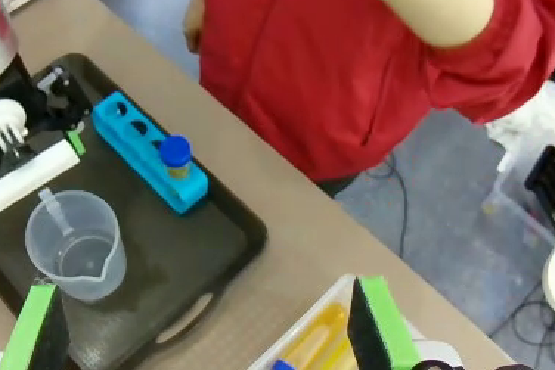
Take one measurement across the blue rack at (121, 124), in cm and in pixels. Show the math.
Physical span ≈ 17.4 cm
Edges: (101, 103), (199, 201)
Span in the image = √((199 - 101)² + (201 - 103)²) = 139 px
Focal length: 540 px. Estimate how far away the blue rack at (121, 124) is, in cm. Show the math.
Distance = focal length · physical span / span in the image = 540 · 17.4 / 139 = 67.6 cm
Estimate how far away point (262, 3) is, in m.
0.636
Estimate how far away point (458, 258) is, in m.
1.531
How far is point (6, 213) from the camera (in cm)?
64.4
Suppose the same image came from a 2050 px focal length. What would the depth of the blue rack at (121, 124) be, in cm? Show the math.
Distance = focal length · physical span / span in the image = 2050 · 17.4 / 139 = 256.6 cm
